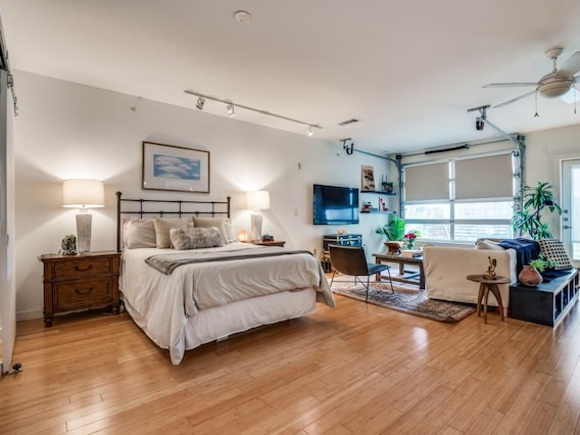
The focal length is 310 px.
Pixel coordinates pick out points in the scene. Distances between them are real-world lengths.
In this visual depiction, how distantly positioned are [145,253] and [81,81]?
217 centimetres

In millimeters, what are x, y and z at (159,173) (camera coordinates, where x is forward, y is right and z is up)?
(4265, -1759, 605)

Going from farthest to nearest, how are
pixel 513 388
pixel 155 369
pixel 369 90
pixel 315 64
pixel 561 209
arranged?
pixel 561 209 → pixel 369 90 → pixel 315 64 → pixel 155 369 → pixel 513 388

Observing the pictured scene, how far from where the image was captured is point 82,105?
372cm

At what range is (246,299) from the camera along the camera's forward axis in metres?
2.78

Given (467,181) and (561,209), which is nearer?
(561,209)

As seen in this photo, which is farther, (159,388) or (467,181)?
(467,181)

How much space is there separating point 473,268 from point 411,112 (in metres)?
2.51

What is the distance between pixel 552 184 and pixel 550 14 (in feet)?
13.9

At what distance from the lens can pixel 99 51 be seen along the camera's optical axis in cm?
301

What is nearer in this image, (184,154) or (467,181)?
(184,154)

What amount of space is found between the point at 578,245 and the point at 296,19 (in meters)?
6.09

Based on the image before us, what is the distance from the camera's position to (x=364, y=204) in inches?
282

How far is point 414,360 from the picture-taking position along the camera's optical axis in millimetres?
2348

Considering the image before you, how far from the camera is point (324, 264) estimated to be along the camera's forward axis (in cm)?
612

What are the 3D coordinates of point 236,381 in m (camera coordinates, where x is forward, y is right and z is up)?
(2.13, -0.36, -1.12)

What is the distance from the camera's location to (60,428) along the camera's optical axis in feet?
5.52

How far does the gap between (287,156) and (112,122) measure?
2.82 meters

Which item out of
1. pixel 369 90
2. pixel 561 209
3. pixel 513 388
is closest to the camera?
pixel 513 388

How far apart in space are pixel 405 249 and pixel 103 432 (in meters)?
4.92

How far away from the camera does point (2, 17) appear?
252cm

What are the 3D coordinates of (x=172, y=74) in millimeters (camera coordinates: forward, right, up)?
(3445, -1289, 1579)

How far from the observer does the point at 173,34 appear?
8.89 ft
